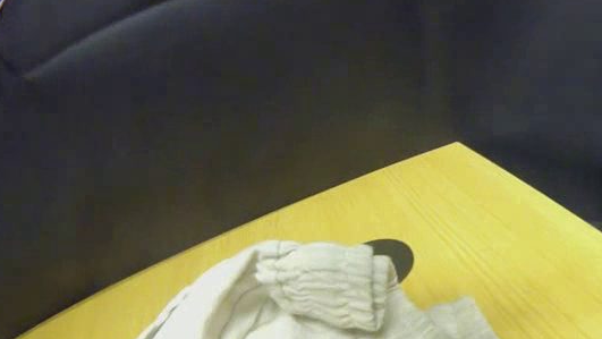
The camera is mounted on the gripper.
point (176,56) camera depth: 26.9 centimetres.
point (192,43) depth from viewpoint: 26.6 centimetres.
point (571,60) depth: 26.0 centimetres.
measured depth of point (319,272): 15.6 centimetres.
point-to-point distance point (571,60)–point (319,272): 31.2 centimetres.
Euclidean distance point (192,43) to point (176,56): 1.6 centimetres.
